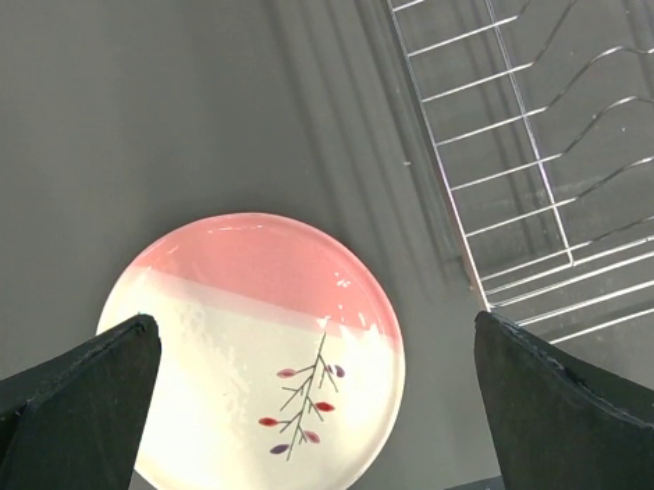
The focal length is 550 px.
How far from the tips of my gripper is the rack at pixel 576,57? No need to be exact. Don't use digits.
Thirty-two centimetres
How far forward along the gripper's axis does the large pink-and-cream plate at pixel 277,398 sit relative to the gripper's fingertips? No need to be exact. Don't use digits.
Eight centimetres
Camera view: the large pink-and-cream plate at pixel 277,398 left or right of the gripper?
Left
